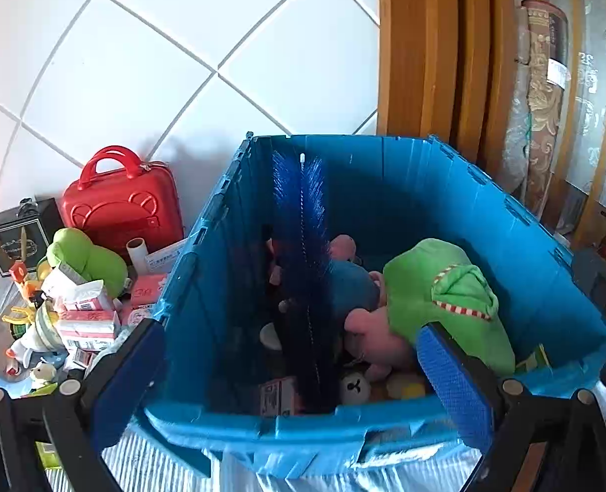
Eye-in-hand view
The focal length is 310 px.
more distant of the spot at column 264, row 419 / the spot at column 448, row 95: The spot at column 448, row 95
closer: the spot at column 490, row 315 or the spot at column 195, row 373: The spot at column 195, row 373
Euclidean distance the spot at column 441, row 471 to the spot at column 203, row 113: 88.8 centimetres
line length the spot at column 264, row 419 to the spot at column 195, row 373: 9.6 centimetres
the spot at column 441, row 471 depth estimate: 31.2 centimetres
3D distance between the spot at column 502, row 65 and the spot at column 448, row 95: 26.6 centimetres
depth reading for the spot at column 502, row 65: 67.7 centimetres
